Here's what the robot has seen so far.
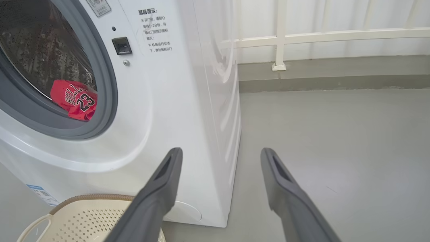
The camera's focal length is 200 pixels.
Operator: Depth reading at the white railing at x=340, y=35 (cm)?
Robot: 99.0 centimeters
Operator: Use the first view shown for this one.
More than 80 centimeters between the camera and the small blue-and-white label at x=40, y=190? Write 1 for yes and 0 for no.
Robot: 0
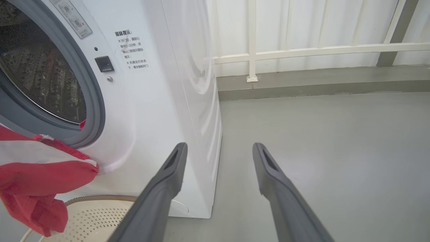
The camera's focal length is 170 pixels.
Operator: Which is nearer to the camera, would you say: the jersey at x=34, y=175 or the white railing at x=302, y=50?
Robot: the jersey
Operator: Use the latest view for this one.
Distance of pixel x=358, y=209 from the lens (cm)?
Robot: 45.0 centimeters
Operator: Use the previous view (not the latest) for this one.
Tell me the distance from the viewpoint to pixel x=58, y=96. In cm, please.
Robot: 43.3 centimeters
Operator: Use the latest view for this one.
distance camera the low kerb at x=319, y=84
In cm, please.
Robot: 94.5 centimeters
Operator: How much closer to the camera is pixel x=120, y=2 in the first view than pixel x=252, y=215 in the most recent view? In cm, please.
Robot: 26.4 centimeters
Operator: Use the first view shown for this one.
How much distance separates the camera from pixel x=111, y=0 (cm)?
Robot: 23.4 centimeters
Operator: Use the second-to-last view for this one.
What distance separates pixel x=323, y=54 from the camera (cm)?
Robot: 114.0 centimeters
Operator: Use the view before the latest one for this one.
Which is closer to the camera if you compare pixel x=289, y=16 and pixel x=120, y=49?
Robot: pixel x=120, y=49
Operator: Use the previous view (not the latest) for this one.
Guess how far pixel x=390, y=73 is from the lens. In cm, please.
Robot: 90.1 centimeters
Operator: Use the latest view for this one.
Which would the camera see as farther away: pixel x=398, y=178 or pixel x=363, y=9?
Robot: pixel x=363, y=9
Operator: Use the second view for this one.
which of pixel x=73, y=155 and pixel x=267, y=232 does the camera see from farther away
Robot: pixel x=267, y=232
